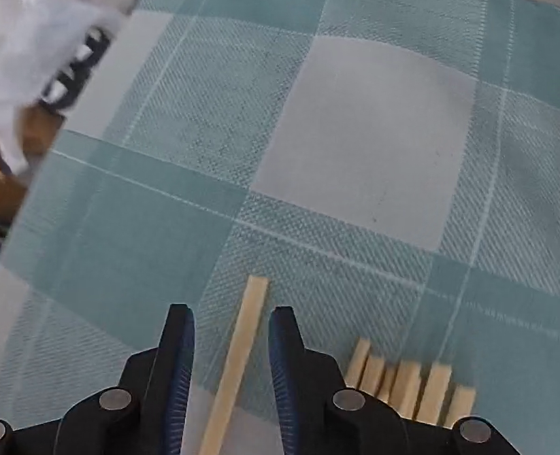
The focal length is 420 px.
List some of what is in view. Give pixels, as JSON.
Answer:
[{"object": "cloth", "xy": [354, 90]}, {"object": "single chopstick", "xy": [219, 419]}]

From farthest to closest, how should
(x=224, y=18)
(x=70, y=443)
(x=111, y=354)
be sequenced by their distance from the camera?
(x=224, y=18), (x=111, y=354), (x=70, y=443)

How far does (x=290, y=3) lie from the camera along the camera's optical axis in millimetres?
149

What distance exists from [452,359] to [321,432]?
56 mm

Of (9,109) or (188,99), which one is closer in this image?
(188,99)

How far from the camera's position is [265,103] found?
0.14 metres

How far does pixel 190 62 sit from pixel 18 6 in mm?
876

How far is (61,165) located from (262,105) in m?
0.09

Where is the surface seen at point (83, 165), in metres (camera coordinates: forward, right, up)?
(0.152, -0.077, 0.024)

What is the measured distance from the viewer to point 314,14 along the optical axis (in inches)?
5.77

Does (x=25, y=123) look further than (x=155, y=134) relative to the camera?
Yes

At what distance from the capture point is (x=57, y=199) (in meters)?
0.15

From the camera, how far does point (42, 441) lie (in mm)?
63

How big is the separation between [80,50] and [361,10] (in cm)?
65.0

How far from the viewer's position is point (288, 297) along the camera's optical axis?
4.96 inches

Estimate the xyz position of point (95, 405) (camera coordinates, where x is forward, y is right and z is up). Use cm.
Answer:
(7.0, -3.4, -3.5)

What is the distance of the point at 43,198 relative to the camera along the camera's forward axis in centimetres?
15.3

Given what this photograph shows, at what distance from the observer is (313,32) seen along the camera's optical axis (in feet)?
0.48
